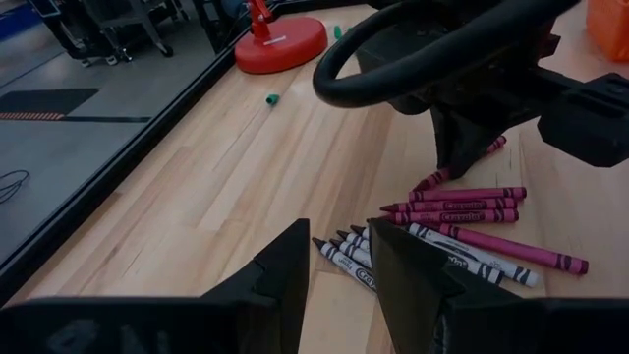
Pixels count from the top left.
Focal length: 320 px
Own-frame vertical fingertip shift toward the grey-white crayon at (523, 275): Down.
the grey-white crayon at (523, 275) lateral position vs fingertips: Right 11.0 cm.
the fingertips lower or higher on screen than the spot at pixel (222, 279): Higher.
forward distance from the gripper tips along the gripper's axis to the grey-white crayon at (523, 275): 5.8 cm.
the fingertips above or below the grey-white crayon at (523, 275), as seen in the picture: Above.
